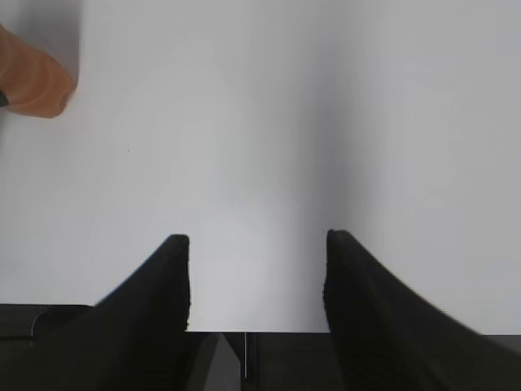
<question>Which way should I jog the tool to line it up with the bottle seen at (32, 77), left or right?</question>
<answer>Left.</answer>
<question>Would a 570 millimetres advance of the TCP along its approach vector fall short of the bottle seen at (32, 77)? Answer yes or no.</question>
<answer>No.</answer>
